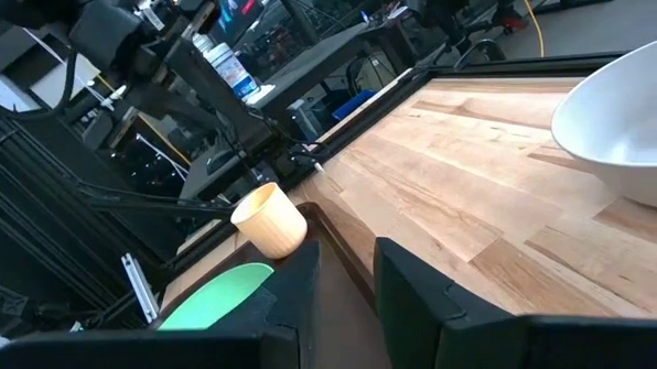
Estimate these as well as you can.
Input: Holding the cup still, which way must the gripper be shifted, left or right as the camera sees it, to end up at the cup?
Output: left
Input: Would pulling the green plate @ (222, 294) to the left bring it closer to the centre of the photo?
Output: no
Input: Relative to the white bowl @ (604, 120), is the camera's pointing error a rightward one?
Output: no
